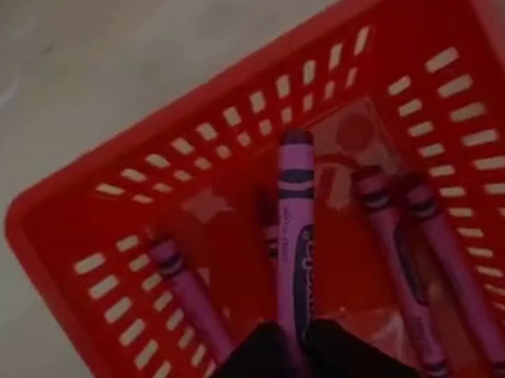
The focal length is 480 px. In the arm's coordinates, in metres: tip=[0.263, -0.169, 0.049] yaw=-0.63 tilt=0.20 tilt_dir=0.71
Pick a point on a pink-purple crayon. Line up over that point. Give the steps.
Pink-purple crayon: pixel (293, 225)
Going straight down, the gripper lands at: (281, 289)
Error right in the picture ~ -0.003 m
Error up in the picture ~ 0.028 m
Picture right, in the arm's axes = (cos(yaw), sin(yaw)) = (cos(-0.63), sin(-0.63)) = (0.808, -0.589)
Picture up, in the arm's axes = (-sin(yaw), cos(yaw)) = (0.589, 0.808)
Move = error right * picture right + error up * picture up = -0.003 * (0.808, -0.589) + 0.028 * (0.589, 0.808) = (0.014, 0.024) m
Target = tip + move = (0.263, -0.169) + (0.014, 0.024) = (0.277, -0.145) m
Distance to move = sqrt(0.014**2 + 0.024**2) = 0.028 m
Lined up before the move (within 0.02 m)? 0.028 >= 0.02, so no
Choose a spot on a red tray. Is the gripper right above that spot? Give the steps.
Red tray: pixel (122, 211)
Going straight down, the gripper lands at: (281, 289)
Error right in the picture ~ -0.048 m
Error up in the picture ~ 0.028 m
Picture right, in the arm's axes = (cos(yaw), sin(yaw)) = (cos(-0.63), sin(-0.63)) = (0.808, -0.589)
Picture up, in the arm's axes = (-sin(yaw), cos(yaw)) = (0.589, 0.808)
Move = error right * picture right + error up * picture up = -0.048 * (0.808, -0.589) + 0.028 * (0.589, 0.808) = (-0.022, 0.051) m
Target = tip + move = (0.263, -0.169) + (-0.022, 0.051) = (0.241, -0.118) m
Distance to move = sqrt((-0.022)**2 + 0.051**2) = 0.056 m
Lined up (within 0.02 m)? 0.056 >= 0.02, so no
